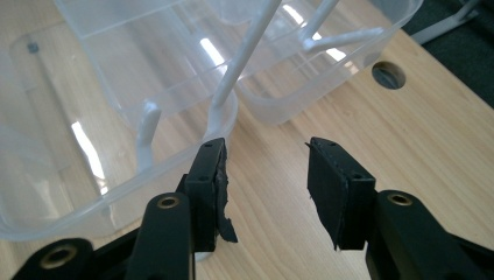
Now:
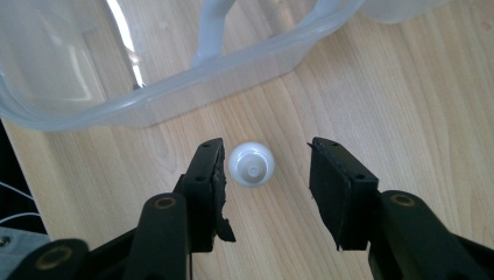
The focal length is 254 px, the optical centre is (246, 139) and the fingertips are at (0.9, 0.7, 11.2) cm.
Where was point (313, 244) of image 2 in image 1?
out of view
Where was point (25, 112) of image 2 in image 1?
[6, 228]
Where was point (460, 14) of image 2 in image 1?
[327, 109]
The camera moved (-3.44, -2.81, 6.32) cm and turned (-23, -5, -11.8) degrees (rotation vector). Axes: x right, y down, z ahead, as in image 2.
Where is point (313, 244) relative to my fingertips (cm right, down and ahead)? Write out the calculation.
Same point in image 1: out of view, so can't triangulate
Depth by eye ~ 21.7 cm
Right of the camera = (x - centre x) * depth / focal length = (313 - 246) * 21.7 / 254 = 5.7 cm
Down from the camera = (y - centre y) * depth / focal length = (244 - 139) * 21.7 / 254 = 9.0 cm
From the fingertips = (right, down, depth) - fingertips = (5.7, 9.0, 21.7) - (0.9, 0.7, 11.2) = (4.8, 8.3, 10.5) cm
Would closing now pinch that exact spot? no
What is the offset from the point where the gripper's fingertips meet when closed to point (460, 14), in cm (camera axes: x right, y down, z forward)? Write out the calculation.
Same point in image 1: (327, 109)
Lens distortion: small
With the camera's turn undone = (327, 109) rotated by (23, 5, 11.8) degrees = (382, 16)
Disparity in x = 382 - 460 = -78 px
Pixels from centre = 382 - 246 = 136 px
Depth = (focal length * move right - pixels from centre * move ahead) / disparity = (254 * (-3.44) - 136 * 6.32) / (-78) = (-873.76 - 859.52) / (-78) = -1733.28 / (-78) = 22.2 cm
Right of the camera ~ 18.9 cm
Down from the camera ~ -11.0 cm
From the fingertips = (right, down, depth) - fingertips = (18.9, -11.0, 22.2) - (0.9, 0.7, 11.2) = (18.0, -11.7, 11.0) cm
Would closing now pinch that exact spot? no
